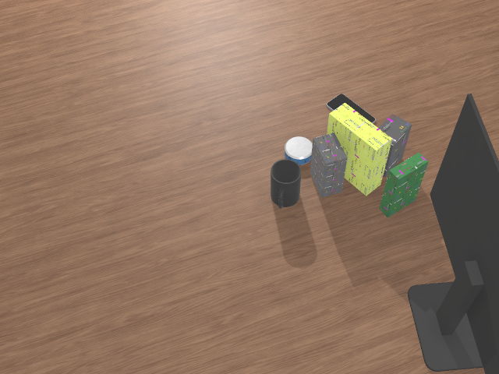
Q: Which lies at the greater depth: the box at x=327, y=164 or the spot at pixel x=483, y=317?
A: the box at x=327, y=164
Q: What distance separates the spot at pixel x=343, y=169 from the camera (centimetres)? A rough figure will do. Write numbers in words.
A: one hundred sixty-three centimetres
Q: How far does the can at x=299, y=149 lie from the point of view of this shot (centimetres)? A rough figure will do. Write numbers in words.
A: one hundred seventy-seven centimetres
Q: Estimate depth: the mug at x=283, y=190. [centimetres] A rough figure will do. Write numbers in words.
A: one hundred sixty-two centimetres
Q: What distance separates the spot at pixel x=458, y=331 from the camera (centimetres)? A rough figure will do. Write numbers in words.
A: one hundred forty-seven centimetres
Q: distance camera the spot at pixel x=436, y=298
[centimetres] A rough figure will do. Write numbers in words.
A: one hundred fifty-two centimetres
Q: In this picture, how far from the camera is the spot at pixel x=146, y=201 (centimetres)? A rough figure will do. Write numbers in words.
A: one hundred seventy-three centimetres
